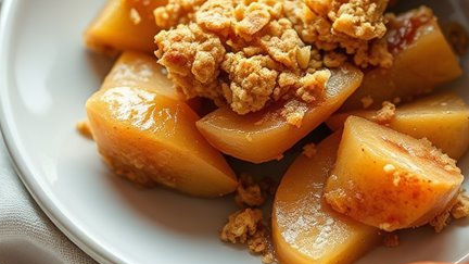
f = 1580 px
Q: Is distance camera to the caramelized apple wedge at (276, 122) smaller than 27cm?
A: No
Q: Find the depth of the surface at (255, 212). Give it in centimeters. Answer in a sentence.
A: The distance from the camera to the surface at (255, 212) is 59.7cm.
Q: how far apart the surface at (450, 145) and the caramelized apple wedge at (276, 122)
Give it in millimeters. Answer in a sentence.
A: A string stretched from the surface at (450, 145) to the caramelized apple wedge at (276, 122) would measure 70mm.
